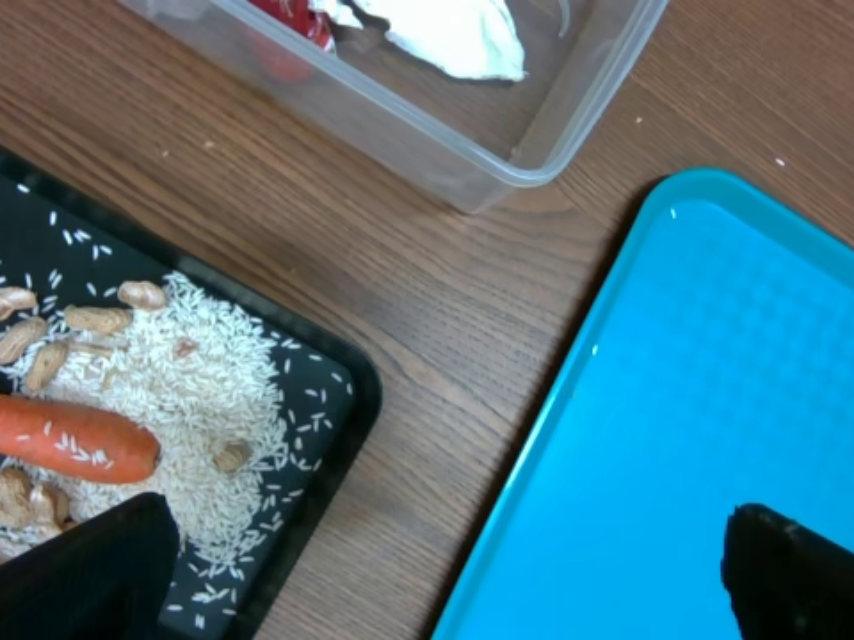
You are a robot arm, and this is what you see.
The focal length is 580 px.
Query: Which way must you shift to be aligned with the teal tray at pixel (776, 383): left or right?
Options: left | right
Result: right
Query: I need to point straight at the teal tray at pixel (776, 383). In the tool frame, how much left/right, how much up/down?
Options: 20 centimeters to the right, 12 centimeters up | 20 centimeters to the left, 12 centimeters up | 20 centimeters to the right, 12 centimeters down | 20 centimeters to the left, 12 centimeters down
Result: 20 centimeters to the right, 12 centimeters down
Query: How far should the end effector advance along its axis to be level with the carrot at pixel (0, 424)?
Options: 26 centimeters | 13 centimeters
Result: 13 centimeters
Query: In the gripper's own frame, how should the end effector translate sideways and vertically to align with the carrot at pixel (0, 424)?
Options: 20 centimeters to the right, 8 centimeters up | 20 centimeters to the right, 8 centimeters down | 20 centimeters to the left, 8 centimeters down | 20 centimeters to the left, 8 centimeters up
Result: 20 centimeters to the left, 8 centimeters down
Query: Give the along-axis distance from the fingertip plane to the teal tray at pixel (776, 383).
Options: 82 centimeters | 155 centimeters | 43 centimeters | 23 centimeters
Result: 23 centimeters
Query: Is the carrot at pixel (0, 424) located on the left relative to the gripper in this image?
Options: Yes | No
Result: Yes
